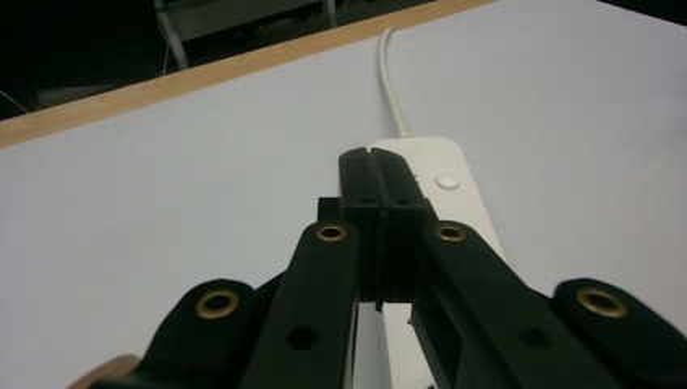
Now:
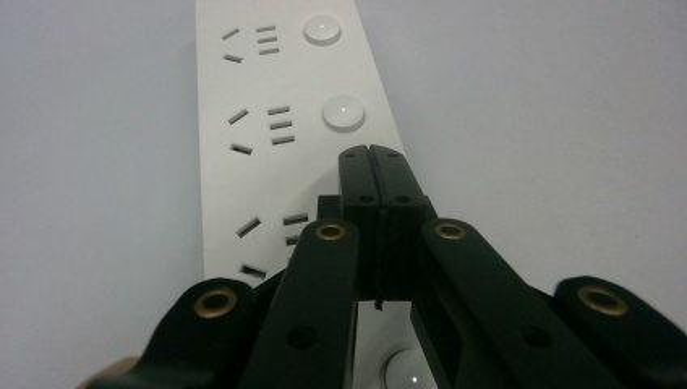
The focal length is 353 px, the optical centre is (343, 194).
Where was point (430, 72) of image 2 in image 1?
[514, 211]
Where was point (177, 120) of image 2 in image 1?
hidden
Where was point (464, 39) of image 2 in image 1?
[538, 191]
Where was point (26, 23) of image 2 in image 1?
[239, 150]
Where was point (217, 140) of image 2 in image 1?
hidden
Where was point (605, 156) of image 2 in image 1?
[654, 288]
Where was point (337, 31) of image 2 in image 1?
[457, 182]
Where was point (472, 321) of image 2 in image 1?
on the gripper
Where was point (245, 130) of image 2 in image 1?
hidden
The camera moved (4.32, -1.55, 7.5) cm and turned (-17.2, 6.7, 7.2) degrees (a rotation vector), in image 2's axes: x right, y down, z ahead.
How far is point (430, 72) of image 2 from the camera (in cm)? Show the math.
Match in image 1: (514, 211)
Lens distortion: small
Without the rotation = (514, 211) rotated by (17.2, -6.7, -7.2) degrees = (465, 86)
Parallax in x = 465 − 430 = 35 px
Pixels from centre = 465 − 343 = 122 px
Depth = (focal length × move right − pixels from centre × move ahead) ÷ parallax = (353 × 4.32 − 122 × 7.5) ÷ 35 = (1524.96 − 915) ÷ 35 = 609.96 ÷ 35 = 17.4 cm
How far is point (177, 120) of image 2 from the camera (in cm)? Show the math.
Match in image 1: hidden, so can't triangulate
Depth by eye ≈ 16.4 cm
